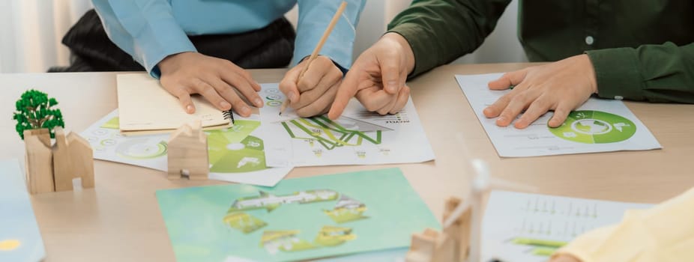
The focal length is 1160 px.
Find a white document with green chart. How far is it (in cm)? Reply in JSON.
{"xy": [566, 136], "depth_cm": 155.4}
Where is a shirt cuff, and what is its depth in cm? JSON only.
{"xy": [617, 73], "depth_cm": 166.8}
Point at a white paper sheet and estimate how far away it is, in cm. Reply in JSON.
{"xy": [222, 146], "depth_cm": 150.1}
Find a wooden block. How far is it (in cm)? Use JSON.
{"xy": [38, 161], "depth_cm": 136.0}
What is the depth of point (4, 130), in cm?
152.2
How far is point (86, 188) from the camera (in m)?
1.388
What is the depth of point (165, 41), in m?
1.724
